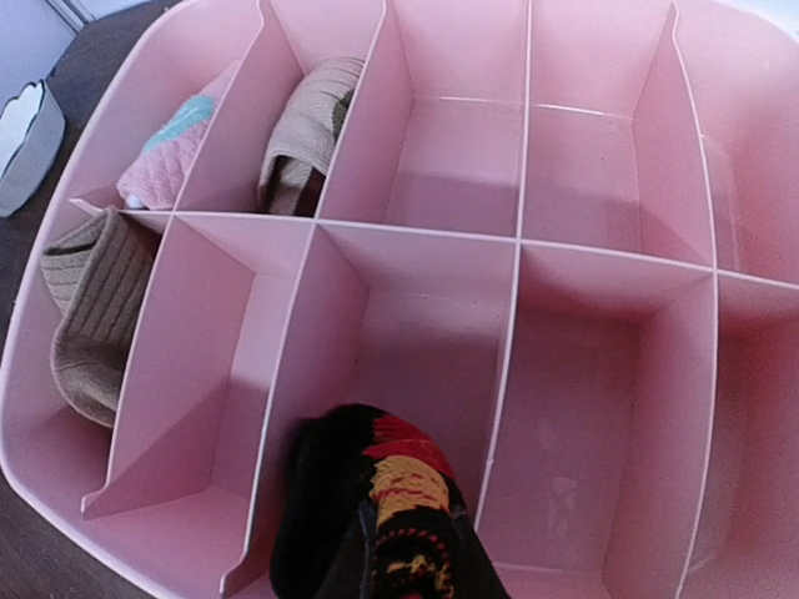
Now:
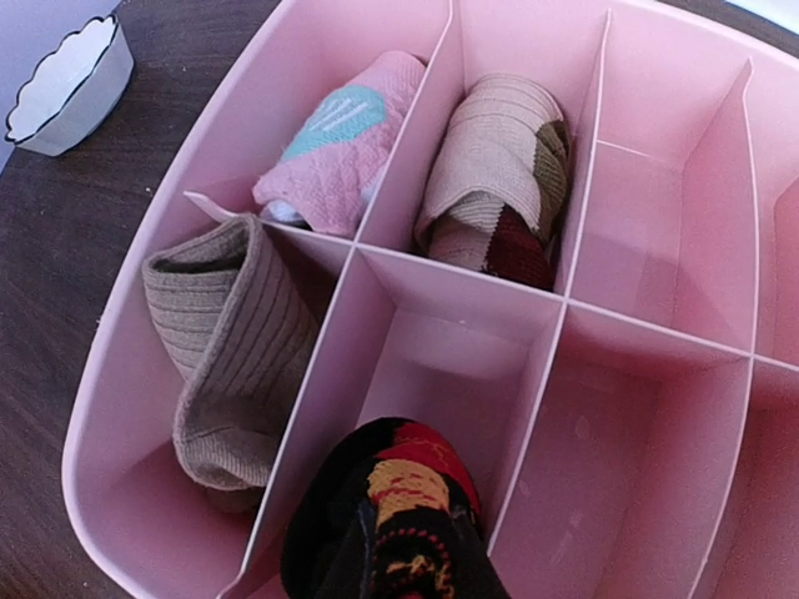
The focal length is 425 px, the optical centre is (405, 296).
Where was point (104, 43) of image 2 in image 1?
[34, 110]
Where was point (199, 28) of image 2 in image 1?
hidden
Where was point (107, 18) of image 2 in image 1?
[38, 83]
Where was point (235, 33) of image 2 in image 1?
hidden
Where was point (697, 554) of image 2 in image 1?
on the gripper
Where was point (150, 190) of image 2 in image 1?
hidden
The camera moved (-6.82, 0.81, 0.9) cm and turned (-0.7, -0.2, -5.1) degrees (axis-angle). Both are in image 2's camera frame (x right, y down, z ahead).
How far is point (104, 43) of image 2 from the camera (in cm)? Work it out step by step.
Match in image 1: (34, 110)
Lens distortion: too large to triangulate
Depth by eye ≈ 26.6 cm
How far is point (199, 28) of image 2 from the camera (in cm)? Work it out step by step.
Match in image 1: hidden, so can't triangulate
Depth by eye ≈ 27.8 cm
